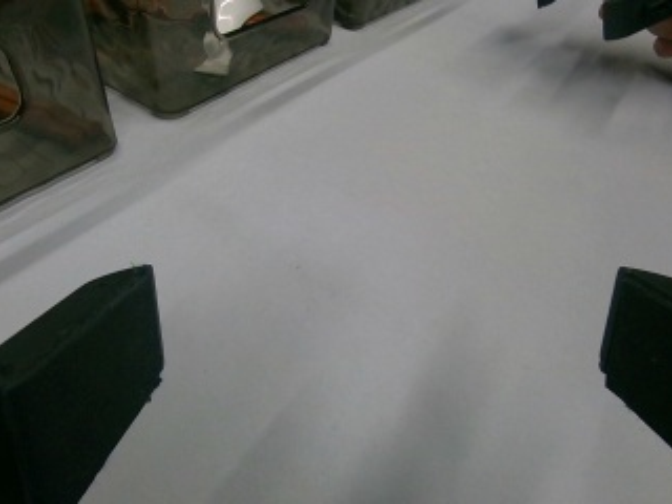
<question>Please tell me the depth of the spot at 641,150 as seen from the camera.
(a) 130 millimetres
(b) 279 millimetres</question>
<answer>(b)</answer>
<question>Checking: how far is the spot at 311,120 from my camera right now?
(a) 248 millimetres
(b) 512 millimetres</question>
<answer>(a)</answer>
<question>Is it the spot at 586,402 or the spot at 202,43 that's closer to the camera?
(a) the spot at 586,402
(b) the spot at 202,43</question>
<answer>(a)</answer>
<question>farther from camera: the spot at 624,364 than the spot at 471,374?
(a) Yes
(b) No</question>
<answer>(b)</answer>
<question>What depth would a depth sensor at the camera report for the spot at 175,334?
(a) 151 millimetres
(b) 107 millimetres</question>
<answer>(a)</answer>
